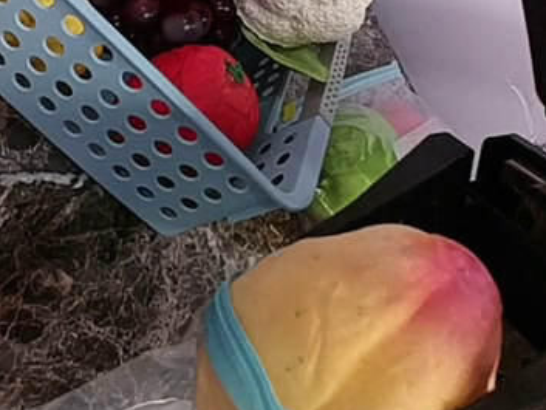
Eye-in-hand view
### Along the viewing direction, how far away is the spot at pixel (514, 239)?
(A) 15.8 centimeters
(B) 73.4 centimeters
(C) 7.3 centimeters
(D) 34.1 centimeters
A

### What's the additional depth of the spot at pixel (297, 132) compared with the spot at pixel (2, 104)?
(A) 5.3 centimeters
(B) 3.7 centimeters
B

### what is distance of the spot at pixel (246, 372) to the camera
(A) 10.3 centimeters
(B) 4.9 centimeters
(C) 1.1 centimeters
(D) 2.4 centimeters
A

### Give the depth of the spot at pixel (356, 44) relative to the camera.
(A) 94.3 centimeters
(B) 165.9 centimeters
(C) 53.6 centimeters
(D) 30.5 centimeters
C

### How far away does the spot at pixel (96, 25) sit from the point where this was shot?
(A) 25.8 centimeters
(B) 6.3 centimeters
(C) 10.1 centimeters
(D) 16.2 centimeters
D

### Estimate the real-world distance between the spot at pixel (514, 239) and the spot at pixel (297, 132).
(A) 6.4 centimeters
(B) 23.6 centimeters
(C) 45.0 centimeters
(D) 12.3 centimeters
D

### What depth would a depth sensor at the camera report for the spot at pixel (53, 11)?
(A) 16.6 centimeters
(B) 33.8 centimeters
A

